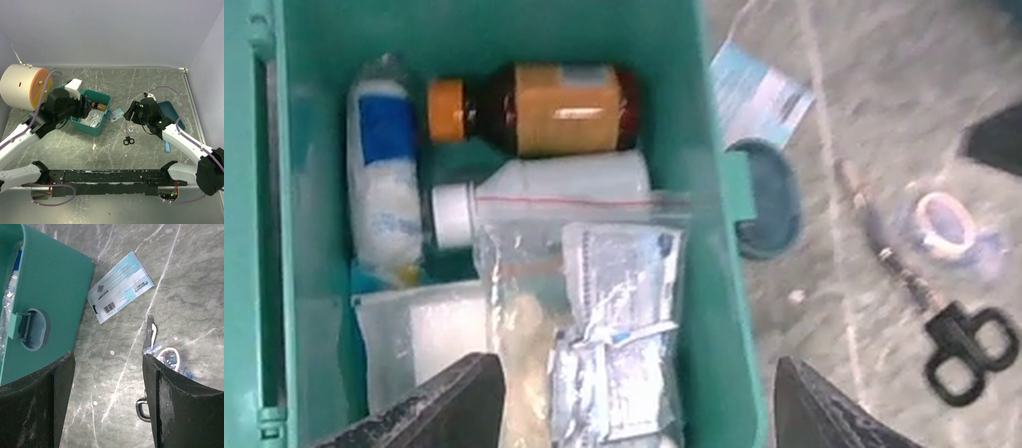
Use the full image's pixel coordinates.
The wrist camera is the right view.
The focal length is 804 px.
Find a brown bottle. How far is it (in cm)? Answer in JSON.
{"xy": [538, 109], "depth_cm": 37.4}
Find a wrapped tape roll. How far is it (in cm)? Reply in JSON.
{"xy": [947, 224], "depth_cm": 43.3}
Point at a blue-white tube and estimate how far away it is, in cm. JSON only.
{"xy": [384, 183], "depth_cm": 34.9}
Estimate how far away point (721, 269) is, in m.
0.305
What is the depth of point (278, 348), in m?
0.268
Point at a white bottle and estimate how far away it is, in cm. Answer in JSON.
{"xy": [550, 178], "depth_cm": 36.8}
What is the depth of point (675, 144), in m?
0.356
